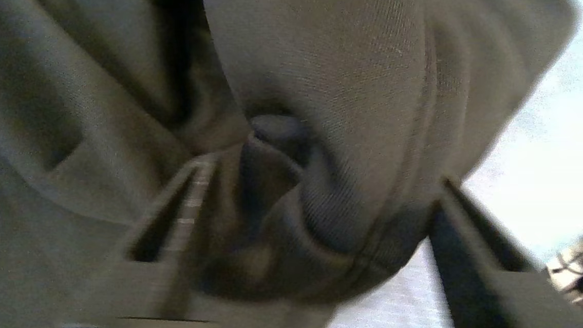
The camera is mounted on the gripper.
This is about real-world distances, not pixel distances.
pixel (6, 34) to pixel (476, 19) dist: 23.6 cm.
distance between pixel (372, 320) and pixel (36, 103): 23.4 cm.
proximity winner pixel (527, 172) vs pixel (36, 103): Pixel (36, 103).
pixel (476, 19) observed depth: 20.3 cm.
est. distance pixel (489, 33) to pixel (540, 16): 4.1 cm.
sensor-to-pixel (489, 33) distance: 20.3 cm.
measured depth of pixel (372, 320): 23.5 cm.
